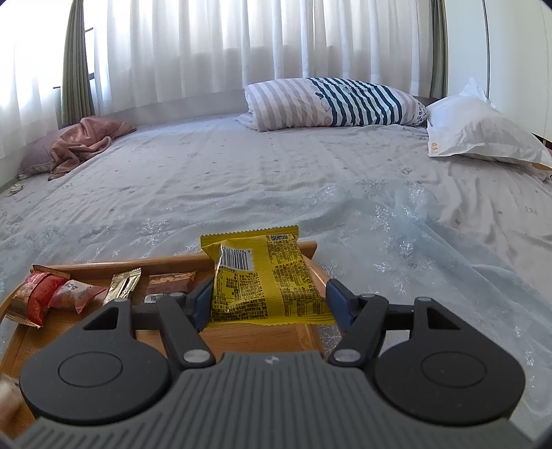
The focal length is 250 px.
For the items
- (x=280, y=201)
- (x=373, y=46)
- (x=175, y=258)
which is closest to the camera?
(x=175, y=258)

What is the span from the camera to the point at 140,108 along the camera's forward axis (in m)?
1.33

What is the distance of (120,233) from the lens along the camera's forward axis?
330 mm

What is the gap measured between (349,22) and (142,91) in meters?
1.31

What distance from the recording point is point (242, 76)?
130.1 centimetres

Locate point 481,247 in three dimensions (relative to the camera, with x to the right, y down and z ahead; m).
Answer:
(0.261, 0.034, 0.242)

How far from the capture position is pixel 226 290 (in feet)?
0.42

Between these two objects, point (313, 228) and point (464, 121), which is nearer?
point (313, 228)

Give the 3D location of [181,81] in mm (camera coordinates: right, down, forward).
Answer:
(-524, -801, 1270)

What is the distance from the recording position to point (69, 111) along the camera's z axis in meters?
1.04

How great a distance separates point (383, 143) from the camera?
76.9 cm

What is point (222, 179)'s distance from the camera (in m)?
0.51

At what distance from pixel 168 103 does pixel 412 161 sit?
4.417 ft

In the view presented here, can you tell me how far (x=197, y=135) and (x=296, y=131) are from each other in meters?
0.38

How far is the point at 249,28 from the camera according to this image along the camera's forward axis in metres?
1.15

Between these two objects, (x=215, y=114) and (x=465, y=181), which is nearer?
(x=465, y=181)

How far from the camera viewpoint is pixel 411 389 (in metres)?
0.04

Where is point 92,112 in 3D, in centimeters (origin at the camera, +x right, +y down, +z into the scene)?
(-111.1, -66.4, 120.2)

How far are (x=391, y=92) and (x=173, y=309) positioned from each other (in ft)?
4.43

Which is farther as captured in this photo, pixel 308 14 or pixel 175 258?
pixel 308 14

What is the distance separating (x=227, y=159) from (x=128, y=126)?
1037mm

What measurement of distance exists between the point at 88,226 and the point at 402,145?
0.88 metres

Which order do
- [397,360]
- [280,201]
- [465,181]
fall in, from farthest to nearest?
[465,181] > [280,201] > [397,360]
